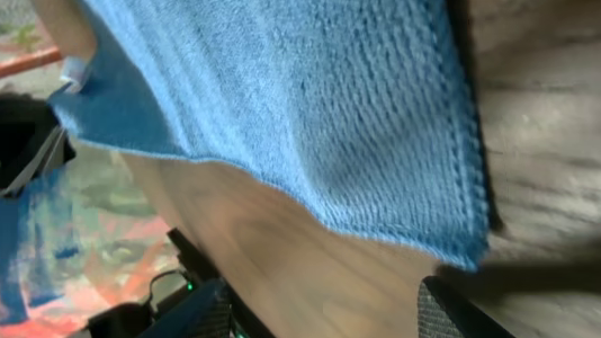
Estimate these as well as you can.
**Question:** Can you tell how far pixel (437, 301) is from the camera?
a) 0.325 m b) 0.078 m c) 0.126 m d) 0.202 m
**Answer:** b

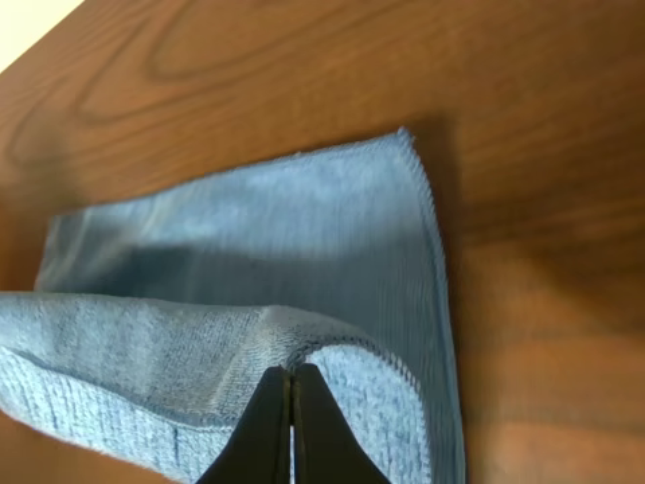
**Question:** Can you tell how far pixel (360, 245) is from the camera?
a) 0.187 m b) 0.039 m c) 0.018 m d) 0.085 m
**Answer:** a

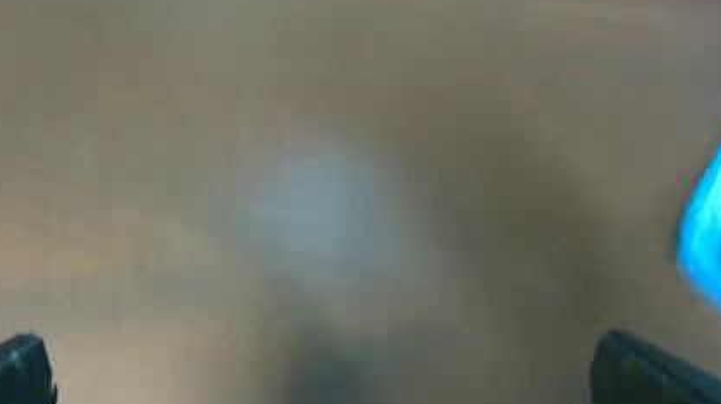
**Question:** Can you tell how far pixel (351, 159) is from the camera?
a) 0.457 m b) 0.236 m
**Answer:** b

